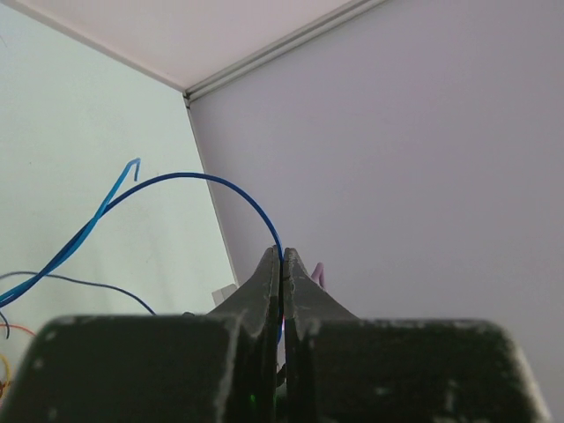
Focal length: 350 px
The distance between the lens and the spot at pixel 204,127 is 0.94 m.
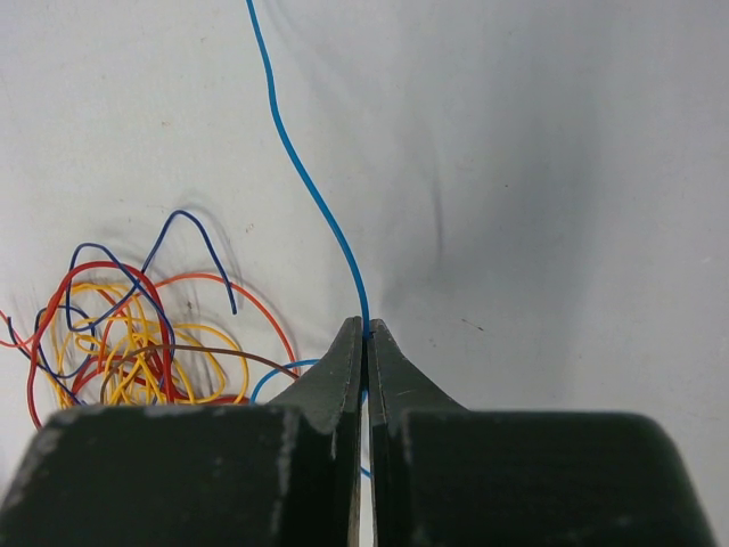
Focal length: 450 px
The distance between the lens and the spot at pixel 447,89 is 0.14 m.
